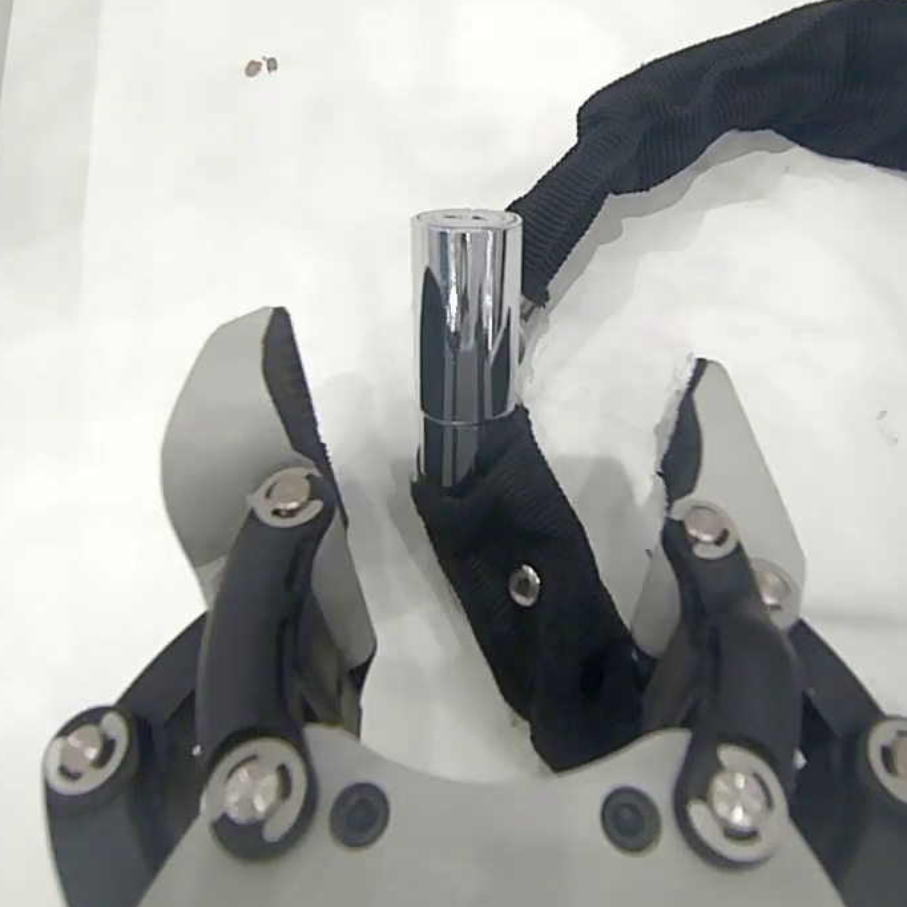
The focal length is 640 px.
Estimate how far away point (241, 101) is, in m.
0.168
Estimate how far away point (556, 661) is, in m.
0.107
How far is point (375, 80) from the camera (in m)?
0.164
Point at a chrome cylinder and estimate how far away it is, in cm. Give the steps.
Pixel: (467, 257)
Endpoints: (467, 210), (467, 479)
Size in pixels = 479 − 210 = 269 px
Actual size ≈ 4.6 cm
Depth = focal length × actual size / size in pixels = 640 × 4.6 / 269 = 10.9 cm
